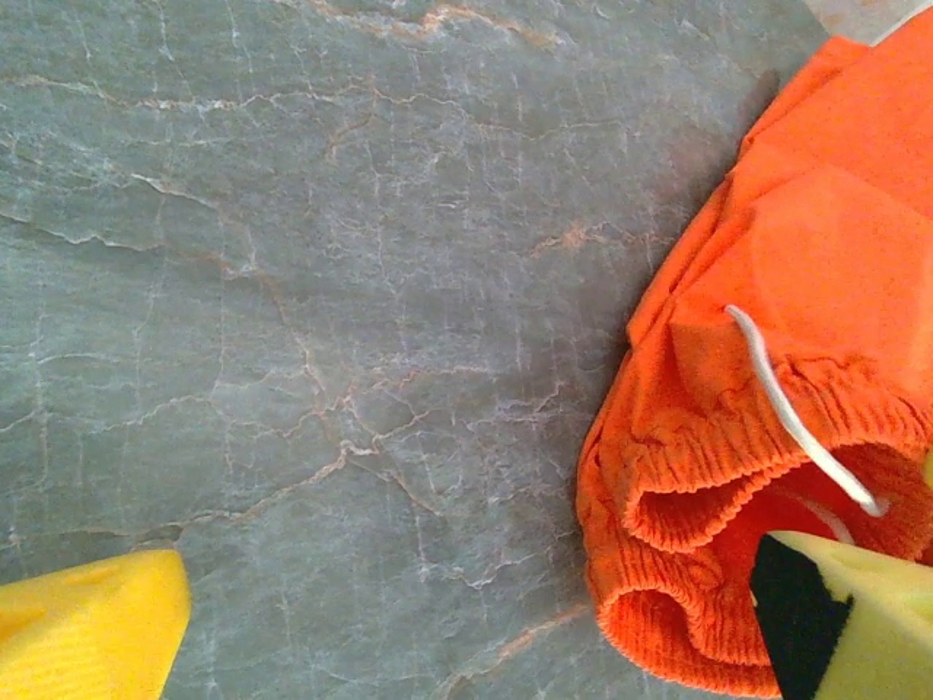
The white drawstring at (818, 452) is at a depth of 17.6 cm.
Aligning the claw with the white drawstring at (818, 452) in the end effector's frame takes 10.9 cm to the right and 3.3 cm down.
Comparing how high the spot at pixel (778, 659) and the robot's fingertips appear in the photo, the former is lower.
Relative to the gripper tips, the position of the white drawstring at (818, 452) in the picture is higher.
